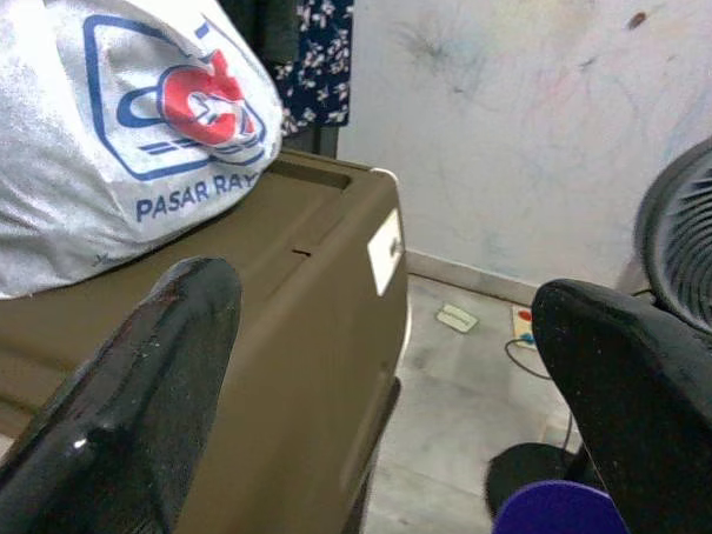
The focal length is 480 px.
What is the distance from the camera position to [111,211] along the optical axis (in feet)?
0.90

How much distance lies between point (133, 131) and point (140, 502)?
0.28 metres

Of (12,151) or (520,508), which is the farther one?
(520,508)

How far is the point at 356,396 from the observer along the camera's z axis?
38.4cm

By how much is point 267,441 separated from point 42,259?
0.16 metres

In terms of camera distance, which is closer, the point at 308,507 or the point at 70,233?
the point at 70,233

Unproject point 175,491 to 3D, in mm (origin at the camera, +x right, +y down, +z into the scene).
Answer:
(-28, 34, 74)

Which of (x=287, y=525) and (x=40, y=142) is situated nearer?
(x=40, y=142)

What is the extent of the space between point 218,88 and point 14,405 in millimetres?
224

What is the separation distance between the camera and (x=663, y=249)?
0.56 m

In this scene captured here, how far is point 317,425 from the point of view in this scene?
1.036 ft

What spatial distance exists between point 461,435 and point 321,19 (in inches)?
38.63

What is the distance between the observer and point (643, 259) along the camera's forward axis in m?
0.58

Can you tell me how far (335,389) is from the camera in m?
0.34

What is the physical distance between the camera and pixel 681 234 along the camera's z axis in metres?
0.56

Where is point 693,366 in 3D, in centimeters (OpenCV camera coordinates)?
(4.5, 1.3, 6.4)

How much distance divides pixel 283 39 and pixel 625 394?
87.1 cm

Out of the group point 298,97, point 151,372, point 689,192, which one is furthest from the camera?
point 298,97

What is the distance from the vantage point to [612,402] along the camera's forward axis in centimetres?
7.6

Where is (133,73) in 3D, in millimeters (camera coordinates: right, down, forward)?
(-132, -115, 286)

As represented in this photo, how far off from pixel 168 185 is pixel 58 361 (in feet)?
0.41

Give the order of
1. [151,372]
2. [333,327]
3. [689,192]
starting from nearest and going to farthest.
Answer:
[151,372] → [333,327] → [689,192]

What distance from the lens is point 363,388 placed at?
399 millimetres
